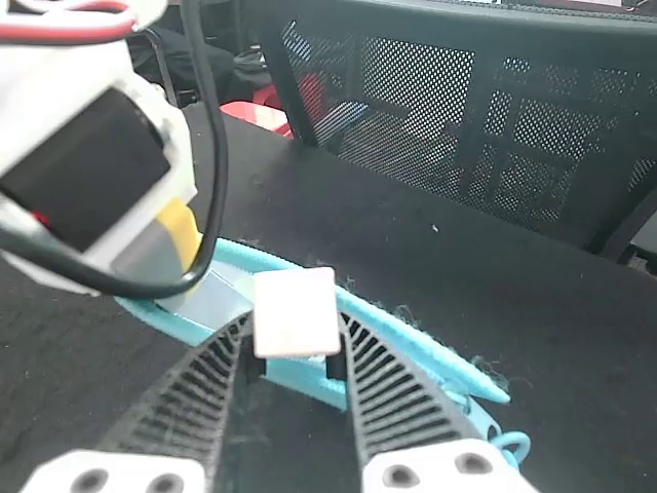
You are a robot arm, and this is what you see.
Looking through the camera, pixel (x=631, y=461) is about 274 millimetres away.
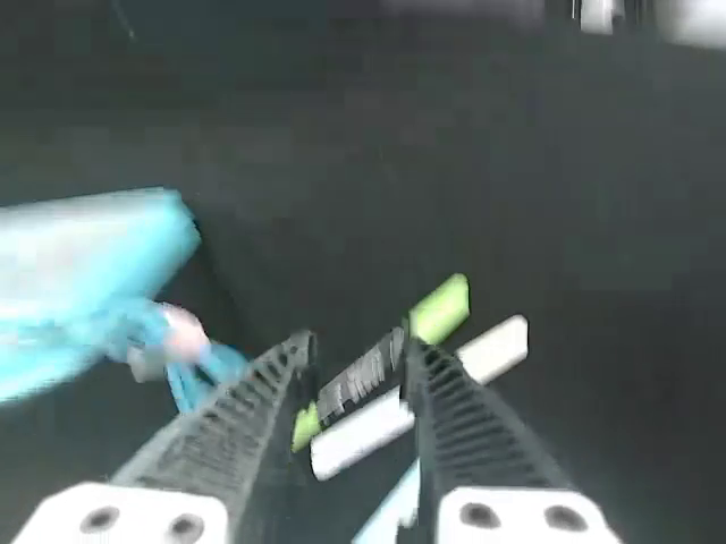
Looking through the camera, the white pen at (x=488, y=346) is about 308 millimetres away.
